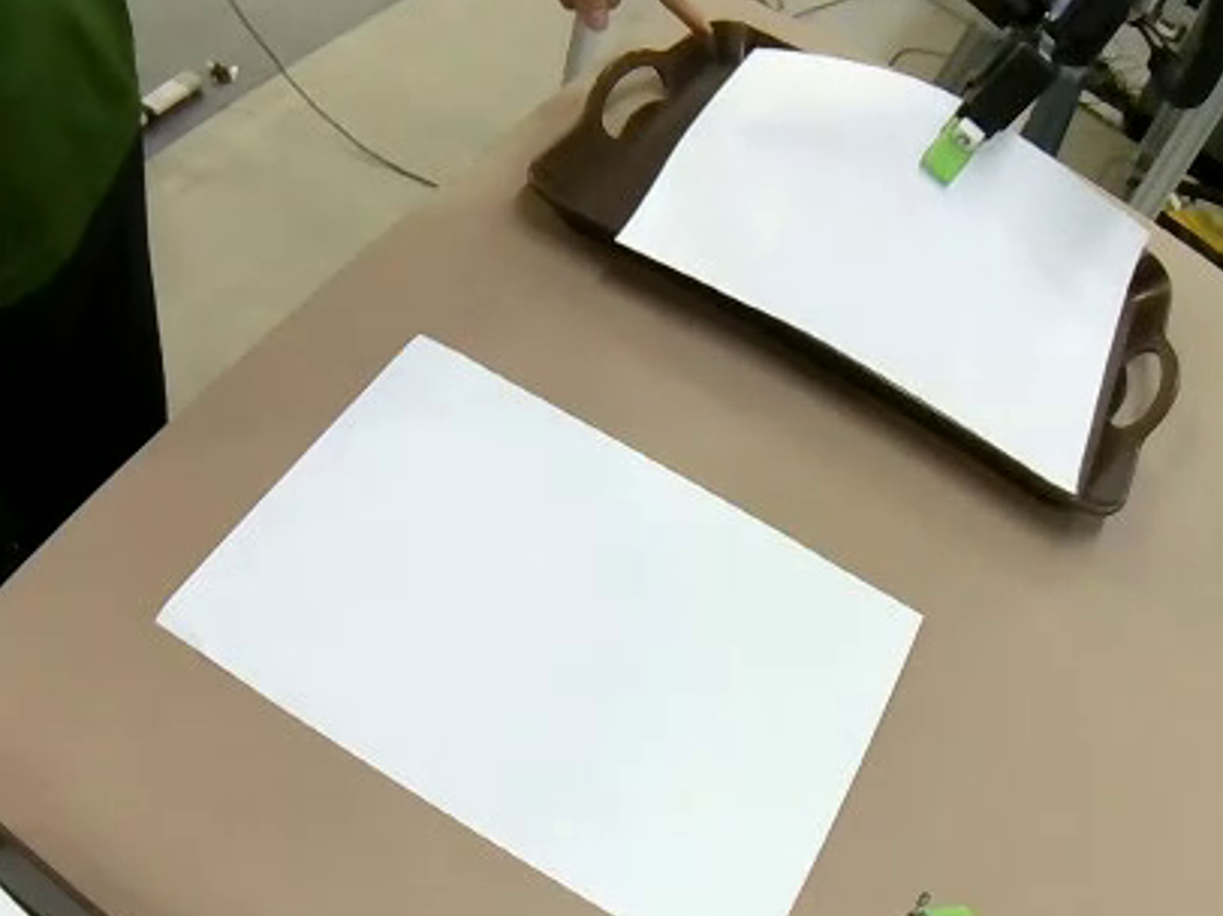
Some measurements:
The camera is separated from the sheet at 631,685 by 47.7 centimeters.
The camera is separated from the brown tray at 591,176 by 63.4 centimeters.
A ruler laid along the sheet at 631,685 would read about 29.4 centimeters.
